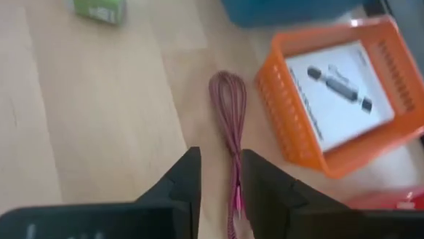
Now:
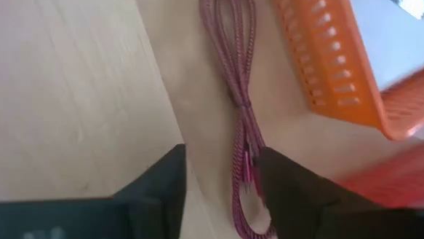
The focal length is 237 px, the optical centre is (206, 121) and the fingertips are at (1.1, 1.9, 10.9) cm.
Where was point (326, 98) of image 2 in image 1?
[294, 152]
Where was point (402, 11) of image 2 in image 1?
[338, 97]
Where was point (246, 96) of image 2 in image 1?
[238, 148]
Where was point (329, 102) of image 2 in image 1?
[296, 155]
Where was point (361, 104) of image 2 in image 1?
[312, 155]
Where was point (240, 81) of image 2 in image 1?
[235, 136]
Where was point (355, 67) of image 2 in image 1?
[306, 131]
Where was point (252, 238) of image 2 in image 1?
out of view
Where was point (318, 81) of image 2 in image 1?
[288, 140]
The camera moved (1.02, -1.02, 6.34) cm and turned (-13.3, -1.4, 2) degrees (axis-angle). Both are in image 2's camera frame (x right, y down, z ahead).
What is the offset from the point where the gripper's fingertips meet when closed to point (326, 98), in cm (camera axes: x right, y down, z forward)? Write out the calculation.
Same point in image 1: (294, 152)
Lens distortion: small
Corrected for the turn = (294, 152) rotated by (13.3, 1.4, -2) degrees = (301, 94)
Parallax in x = 301 - 326 = -25 px
Pixels from centre = 301 - 206 = 95 px
Depth = (focal length * move right - pixels from centre * move ahead) / parallax = (237 * 1.02 - 95 * 6.34) / (-25) = (241.74 - 602.3) / (-25) = -360.56 / (-25) = 14.4 cm
Right of the camera = (x - centre x) * depth / focal length = (326 - 206) * 14.4 / 237 = 7.3 cm
Down from the camera = (y - centre y) * depth / focal length = (98 - 121) * 14.4 / 237 = -1.4 cm
From the fingertips = (right, down, depth) - fingertips = (7.3, -1.4, 14.4) - (1.1, 1.9, 10.9) = (6.2, -3.3, 3.5) cm
Is that point where the fingertips would close? no
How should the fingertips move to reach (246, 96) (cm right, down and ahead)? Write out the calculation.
Same point in image 1: (238, 148)
Lens distortion: small
Corrected for the turn = (238, 148) rotated by (13.3, 1.4, -2) degrees = (244, 91)
Parallax in y = 91 - 96 = -5 px, too small to triangulate
Estimated depth ~ 13.9 cm
Right of the camera = (x - centre x) * depth / focal length = (246 - 206) * 13.9 / 237 = 2.3 cm
Down from the camera = (y - centre y) * depth / focal length = (96 - 121) * 13.9 / 237 = -1.5 cm
From the fingertips = (right, down, depth) - fingertips = (2.3, -1.5, 13.9) - (1.1, 1.9, 10.9) = (1.2, -3.4, 3.0) cm
Is that point where the fingertips would close? no
